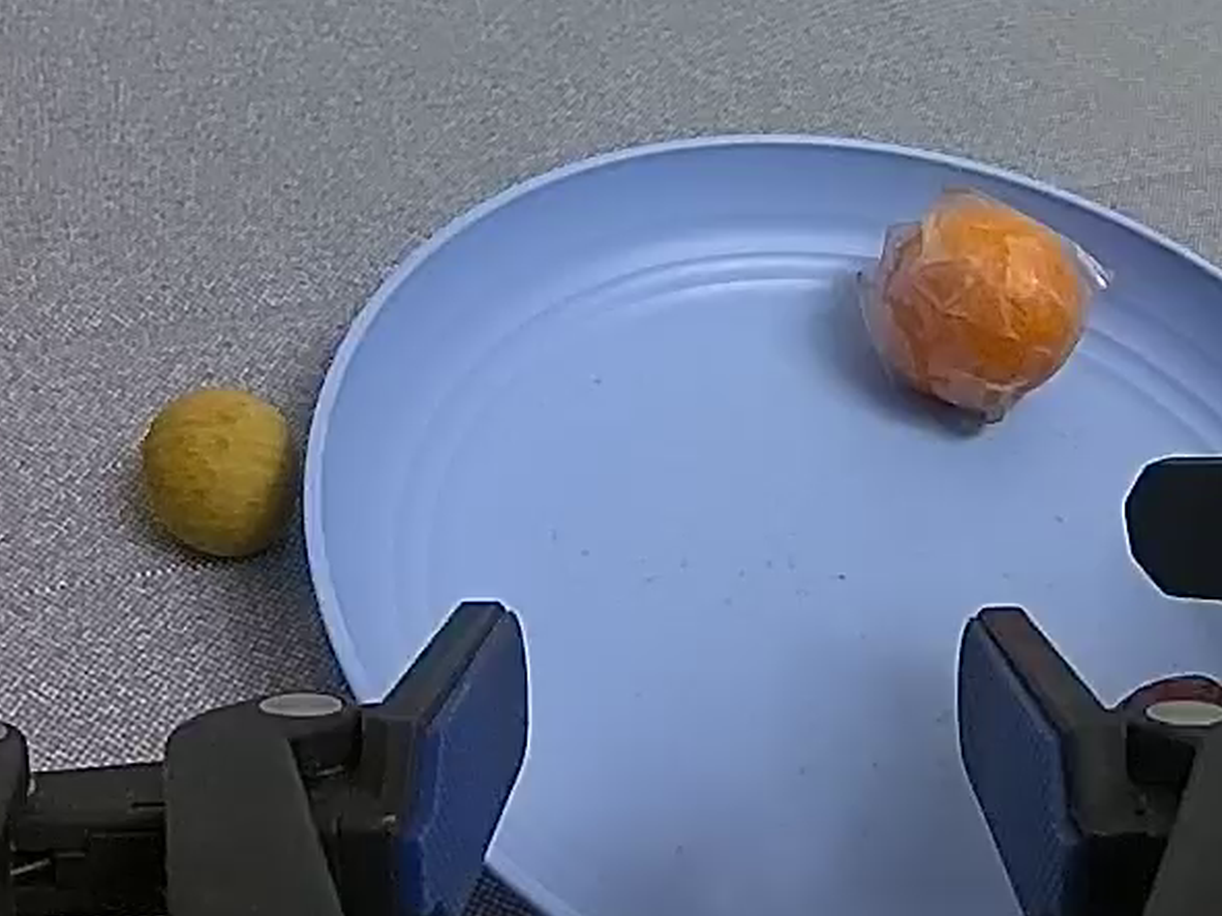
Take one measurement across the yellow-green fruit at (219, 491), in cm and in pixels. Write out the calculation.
Real size ≈ 2.7 cm
Edges: (219, 389), (219, 557)
Size in the image = 557 - 389 = 168 px
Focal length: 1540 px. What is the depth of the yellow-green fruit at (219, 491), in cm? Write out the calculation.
Depth = focal length * real size / size in the image = 1540 * 2.7 / 168 = 24.8 cm
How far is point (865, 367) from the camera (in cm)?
30.4
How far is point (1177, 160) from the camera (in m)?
0.400
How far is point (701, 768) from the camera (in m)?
0.225
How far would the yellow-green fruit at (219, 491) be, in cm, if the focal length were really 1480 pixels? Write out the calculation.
Depth = focal length * real size / size in the image = 1480 * 2.7 / 168 = 23.8 cm
